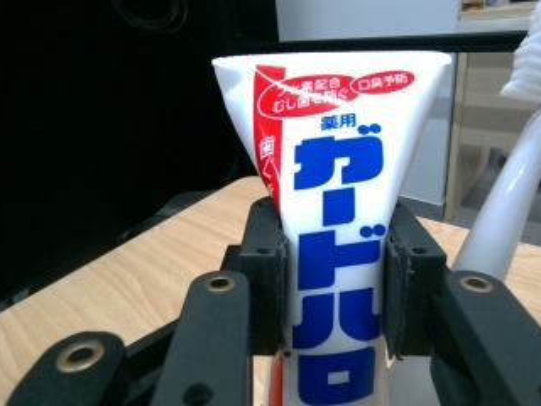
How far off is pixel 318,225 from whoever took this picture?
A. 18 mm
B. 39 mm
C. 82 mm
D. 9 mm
C.

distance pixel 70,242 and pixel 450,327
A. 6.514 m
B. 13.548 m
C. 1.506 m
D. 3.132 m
C.

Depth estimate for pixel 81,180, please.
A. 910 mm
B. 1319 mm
B.

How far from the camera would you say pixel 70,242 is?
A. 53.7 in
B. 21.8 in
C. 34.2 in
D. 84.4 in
A.

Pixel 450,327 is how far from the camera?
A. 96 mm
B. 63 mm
B.

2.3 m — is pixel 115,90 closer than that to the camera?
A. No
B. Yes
B.

